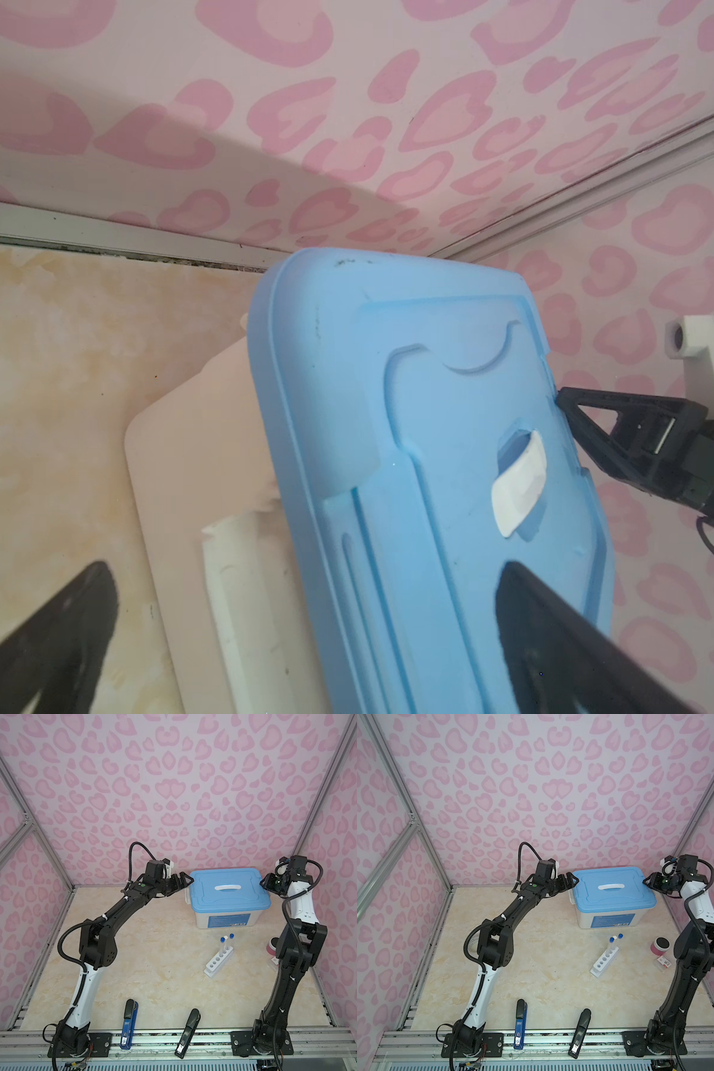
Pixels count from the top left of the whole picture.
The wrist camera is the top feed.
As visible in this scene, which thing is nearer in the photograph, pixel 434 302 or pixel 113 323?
pixel 434 302

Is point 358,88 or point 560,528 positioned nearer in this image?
point 358,88

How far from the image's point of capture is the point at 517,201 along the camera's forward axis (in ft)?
1.743

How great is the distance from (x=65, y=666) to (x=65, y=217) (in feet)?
0.892

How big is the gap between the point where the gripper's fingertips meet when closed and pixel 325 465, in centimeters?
3.7

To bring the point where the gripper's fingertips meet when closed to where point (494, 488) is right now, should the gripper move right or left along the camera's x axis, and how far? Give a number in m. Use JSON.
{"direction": "right", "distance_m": 0.081}

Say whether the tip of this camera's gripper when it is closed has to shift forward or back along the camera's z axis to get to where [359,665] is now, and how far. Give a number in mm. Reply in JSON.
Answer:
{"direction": "forward", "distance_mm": 22}

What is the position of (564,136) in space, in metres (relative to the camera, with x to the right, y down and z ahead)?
(0.191, -0.194, 0.408)

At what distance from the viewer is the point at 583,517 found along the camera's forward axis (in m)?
0.337

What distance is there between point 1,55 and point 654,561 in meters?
0.741

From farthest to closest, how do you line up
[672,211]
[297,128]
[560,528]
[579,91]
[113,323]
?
[672,211] > [579,91] > [560,528] > [297,128] > [113,323]

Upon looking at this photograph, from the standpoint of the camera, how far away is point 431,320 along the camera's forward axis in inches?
8.46

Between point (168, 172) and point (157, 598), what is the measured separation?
0.815ft

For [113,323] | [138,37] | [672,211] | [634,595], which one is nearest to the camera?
[138,37]

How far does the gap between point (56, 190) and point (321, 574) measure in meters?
0.268

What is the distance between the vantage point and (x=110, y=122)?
203 mm

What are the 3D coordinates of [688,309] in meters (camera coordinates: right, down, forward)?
(0.373, -0.050, 0.516)

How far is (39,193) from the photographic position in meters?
0.228

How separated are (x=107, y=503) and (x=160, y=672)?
0.094 metres

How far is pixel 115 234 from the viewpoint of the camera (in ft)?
0.905

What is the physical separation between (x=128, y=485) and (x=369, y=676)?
0.179 m

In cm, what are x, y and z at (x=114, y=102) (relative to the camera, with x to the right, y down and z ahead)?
(-12.8, -12.5, 19.3)

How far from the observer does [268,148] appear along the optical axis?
27.0cm

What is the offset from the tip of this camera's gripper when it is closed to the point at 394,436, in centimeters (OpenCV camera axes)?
(2.7, -2.2, 6.5)

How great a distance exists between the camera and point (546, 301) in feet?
1.943

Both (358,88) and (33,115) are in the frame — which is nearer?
(33,115)

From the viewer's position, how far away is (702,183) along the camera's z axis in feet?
1.634
